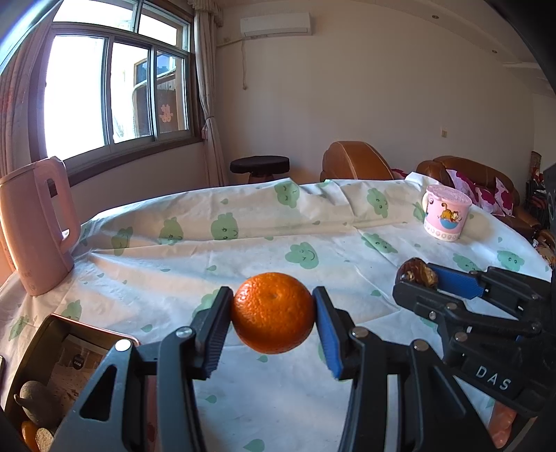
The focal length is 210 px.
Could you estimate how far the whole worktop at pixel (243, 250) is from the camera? 30.3 cm.
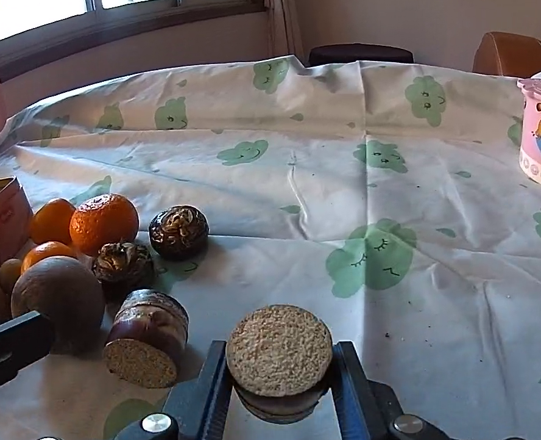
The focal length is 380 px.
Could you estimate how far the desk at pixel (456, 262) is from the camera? 19.3 cm.
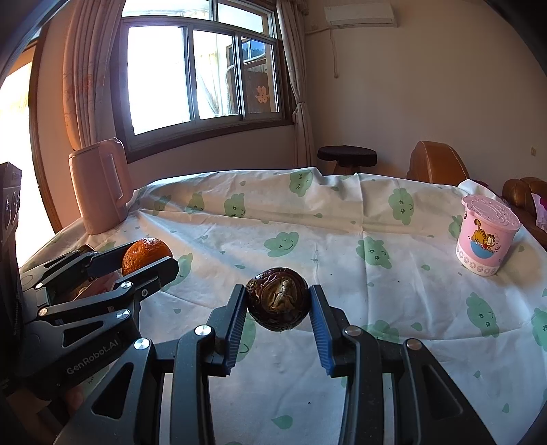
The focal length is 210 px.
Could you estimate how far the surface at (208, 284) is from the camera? 22.8 cm.
